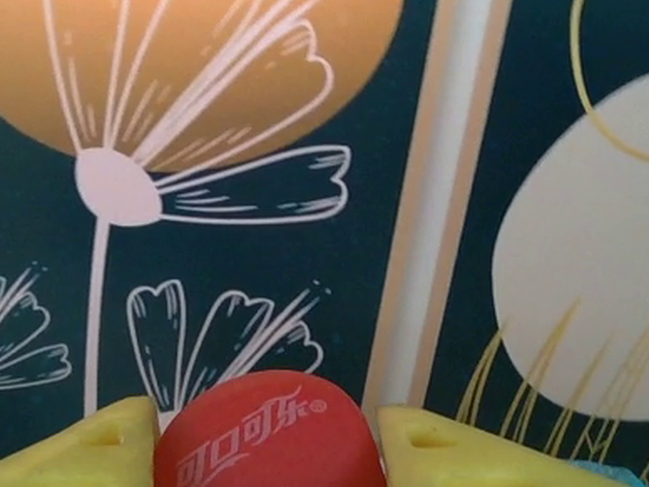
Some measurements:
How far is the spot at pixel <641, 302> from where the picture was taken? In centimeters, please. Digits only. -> 46.9
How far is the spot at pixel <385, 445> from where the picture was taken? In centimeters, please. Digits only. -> 8.1
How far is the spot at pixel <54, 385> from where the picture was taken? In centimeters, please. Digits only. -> 40.8
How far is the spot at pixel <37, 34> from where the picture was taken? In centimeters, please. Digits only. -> 33.7
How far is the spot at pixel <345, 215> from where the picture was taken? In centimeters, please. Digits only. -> 40.7
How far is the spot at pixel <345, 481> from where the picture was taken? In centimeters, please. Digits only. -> 8.4
